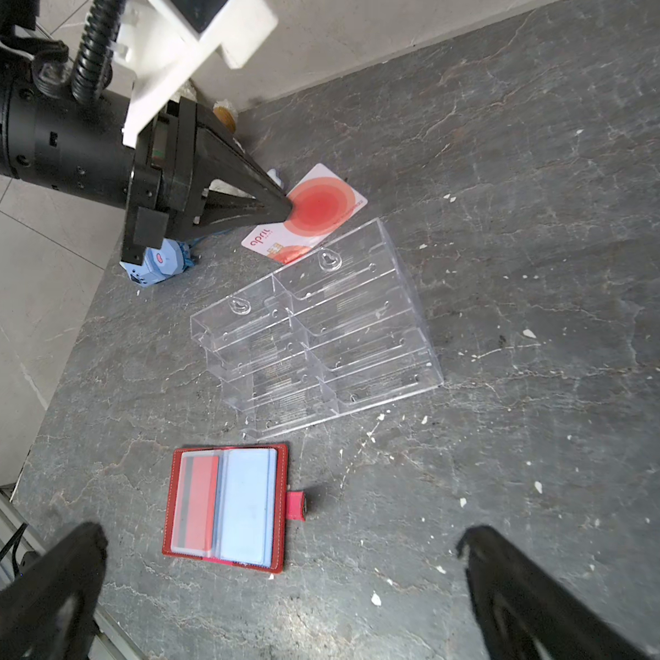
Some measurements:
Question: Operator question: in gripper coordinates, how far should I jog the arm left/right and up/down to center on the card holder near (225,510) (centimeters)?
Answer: Left by 5.9 centimeters; down by 23.4 centimeters

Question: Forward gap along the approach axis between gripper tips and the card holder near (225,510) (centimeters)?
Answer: ~19.7 centimeters

